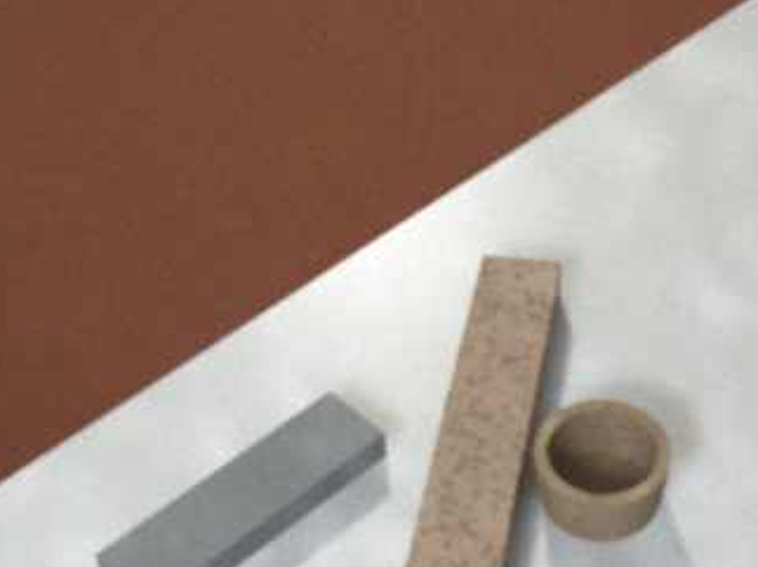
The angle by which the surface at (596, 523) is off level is 84 deg.
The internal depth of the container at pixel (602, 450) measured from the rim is 0.02 m.
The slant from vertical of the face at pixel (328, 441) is 90 deg.
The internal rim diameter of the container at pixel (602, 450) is 0.04 m.
